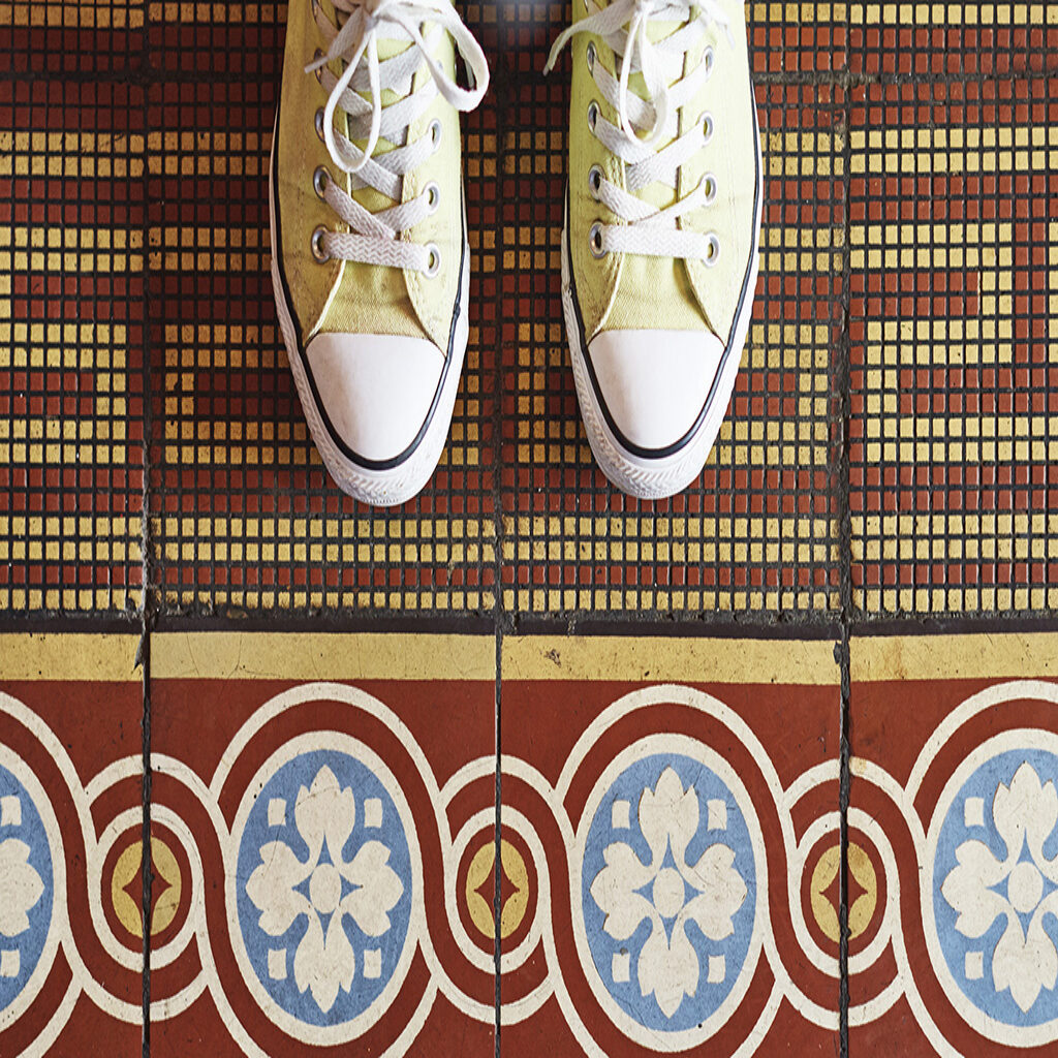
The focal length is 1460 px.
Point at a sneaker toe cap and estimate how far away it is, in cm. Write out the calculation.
Pixel: (375, 390)
Edge pixels: (317, 335), (419, 432)
Size in pixels = √((419 - 317)² + (432 - 335)²) = 141 px
Real size ≈ 6.2 cm
Depth = focal length · real size / size in pixels = 1460 · 6.2 / 141 = 64.2 cm
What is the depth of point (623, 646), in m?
0.700
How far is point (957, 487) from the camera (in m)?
0.704
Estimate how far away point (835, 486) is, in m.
0.704
